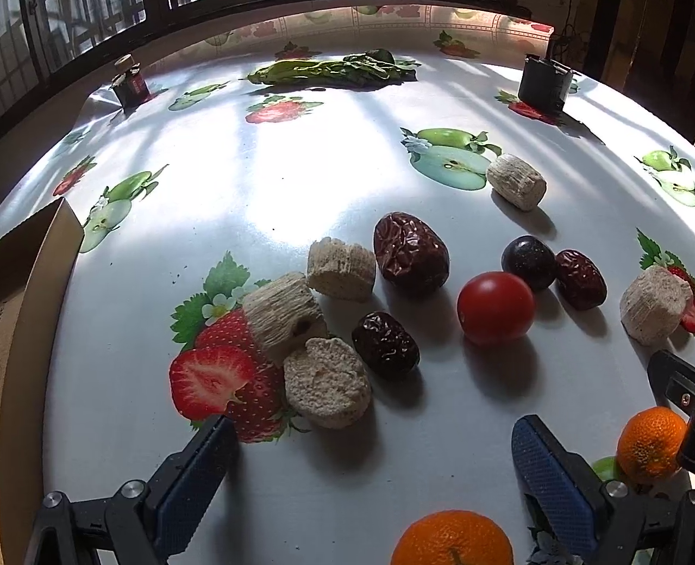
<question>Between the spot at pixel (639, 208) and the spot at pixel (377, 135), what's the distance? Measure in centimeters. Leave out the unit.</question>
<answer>21.6</answer>
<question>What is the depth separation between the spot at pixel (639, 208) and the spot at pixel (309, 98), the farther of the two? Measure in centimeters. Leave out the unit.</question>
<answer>11.9</answer>
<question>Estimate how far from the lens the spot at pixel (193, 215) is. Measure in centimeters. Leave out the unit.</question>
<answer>19.1</answer>
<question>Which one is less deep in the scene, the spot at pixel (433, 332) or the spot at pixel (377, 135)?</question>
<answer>spot at pixel (433, 332)</answer>
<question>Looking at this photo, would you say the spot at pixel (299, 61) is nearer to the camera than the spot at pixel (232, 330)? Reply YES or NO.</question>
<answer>NO.</answer>
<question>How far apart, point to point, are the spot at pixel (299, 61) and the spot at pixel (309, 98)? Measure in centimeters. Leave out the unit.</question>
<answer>7.8</answer>
